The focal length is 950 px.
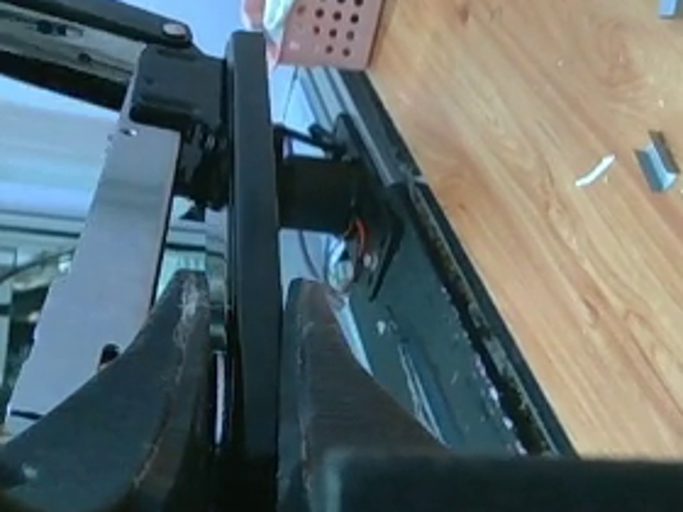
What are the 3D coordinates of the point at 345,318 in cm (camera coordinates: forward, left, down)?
(79.4, -0.2, 5.0)

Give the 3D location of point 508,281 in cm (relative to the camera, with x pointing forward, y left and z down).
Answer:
(54.4, -9.4, 1.3)

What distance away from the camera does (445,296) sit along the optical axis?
0.623 metres

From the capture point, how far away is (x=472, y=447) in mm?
566

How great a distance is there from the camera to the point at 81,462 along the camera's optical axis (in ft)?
0.262

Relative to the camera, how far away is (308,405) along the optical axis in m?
0.095

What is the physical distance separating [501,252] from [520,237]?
24 millimetres

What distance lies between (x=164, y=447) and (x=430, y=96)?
613 millimetres

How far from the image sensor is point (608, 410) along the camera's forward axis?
0.442 metres

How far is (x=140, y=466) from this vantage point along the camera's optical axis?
0.079 m

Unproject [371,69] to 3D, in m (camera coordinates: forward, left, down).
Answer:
(0.810, -0.026, -0.161)

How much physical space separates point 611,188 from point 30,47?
294 mm

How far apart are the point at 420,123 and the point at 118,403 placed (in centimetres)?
61.5

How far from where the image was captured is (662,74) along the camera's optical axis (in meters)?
0.423

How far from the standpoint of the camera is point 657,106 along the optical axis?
0.425 metres

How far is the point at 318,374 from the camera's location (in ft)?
0.342

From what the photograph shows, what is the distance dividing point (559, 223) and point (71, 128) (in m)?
0.436
